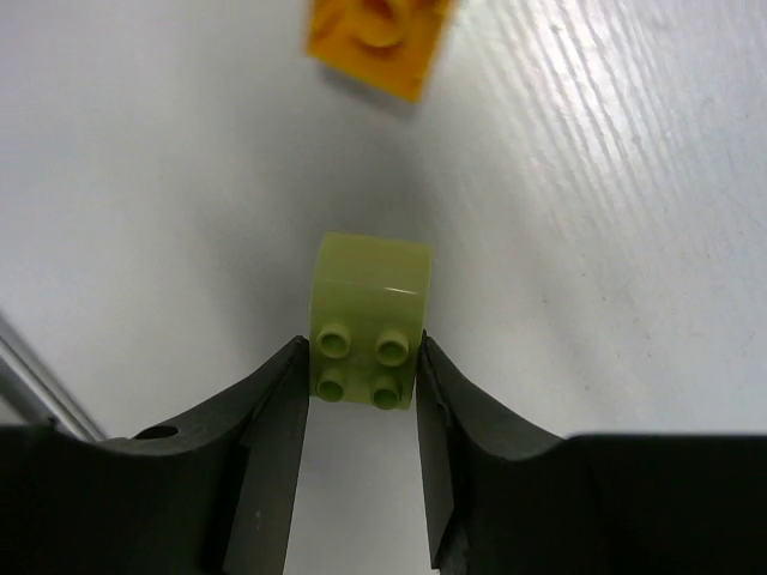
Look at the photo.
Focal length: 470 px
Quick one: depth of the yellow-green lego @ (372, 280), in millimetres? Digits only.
127

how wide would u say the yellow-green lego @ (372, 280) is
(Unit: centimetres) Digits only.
3.1

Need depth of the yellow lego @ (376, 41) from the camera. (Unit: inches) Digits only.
4.3

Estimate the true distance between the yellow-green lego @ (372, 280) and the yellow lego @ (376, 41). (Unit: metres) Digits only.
0.058

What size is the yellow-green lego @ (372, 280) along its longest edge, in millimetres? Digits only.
49

